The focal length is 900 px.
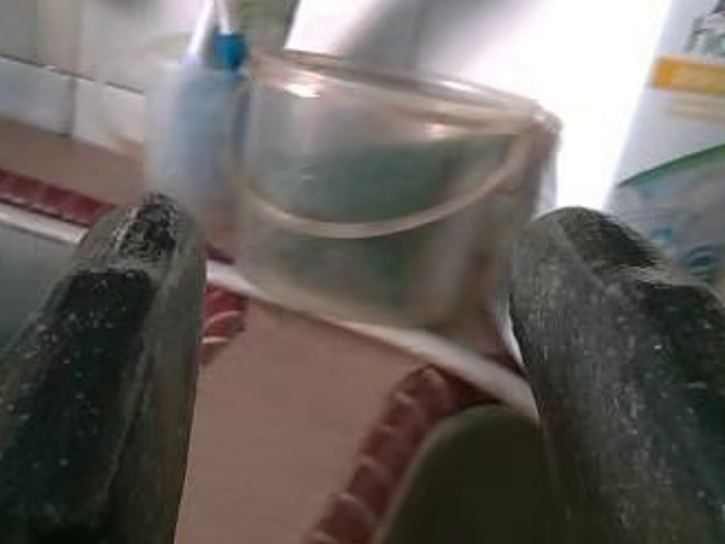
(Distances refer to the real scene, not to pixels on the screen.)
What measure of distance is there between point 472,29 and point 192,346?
13.78 inches

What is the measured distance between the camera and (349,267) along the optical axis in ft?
1.116

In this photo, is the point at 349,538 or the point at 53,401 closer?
the point at 53,401

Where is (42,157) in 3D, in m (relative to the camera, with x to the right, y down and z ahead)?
(-0.176, -0.063, 0.471)

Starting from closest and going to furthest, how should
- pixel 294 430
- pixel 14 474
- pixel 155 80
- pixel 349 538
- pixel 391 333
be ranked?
1. pixel 14 474
2. pixel 349 538
3. pixel 294 430
4. pixel 391 333
5. pixel 155 80

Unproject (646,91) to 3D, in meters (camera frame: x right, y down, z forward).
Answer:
(0.092, -0.059, 0.295)

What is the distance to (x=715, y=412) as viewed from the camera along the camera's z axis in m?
0.065

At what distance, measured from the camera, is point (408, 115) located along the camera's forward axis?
0.318 metres

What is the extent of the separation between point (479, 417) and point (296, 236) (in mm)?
98

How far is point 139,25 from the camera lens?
0.464m

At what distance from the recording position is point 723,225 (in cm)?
32.4

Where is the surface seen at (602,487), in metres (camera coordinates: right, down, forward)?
(0.020, 0.018, 0.077)

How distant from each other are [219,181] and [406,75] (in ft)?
0.333

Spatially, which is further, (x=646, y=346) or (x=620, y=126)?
(x=620, y=126)

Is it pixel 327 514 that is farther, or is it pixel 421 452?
pixel 421 452

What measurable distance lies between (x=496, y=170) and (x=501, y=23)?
105mm

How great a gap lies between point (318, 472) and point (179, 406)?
207mm

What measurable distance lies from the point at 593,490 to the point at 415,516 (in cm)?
25.1

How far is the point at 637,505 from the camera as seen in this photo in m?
0.070

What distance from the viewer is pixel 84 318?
0.069 meters

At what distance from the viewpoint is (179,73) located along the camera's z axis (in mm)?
389

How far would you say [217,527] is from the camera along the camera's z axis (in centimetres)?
25.6

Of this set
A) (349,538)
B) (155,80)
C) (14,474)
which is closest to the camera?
(14,474)
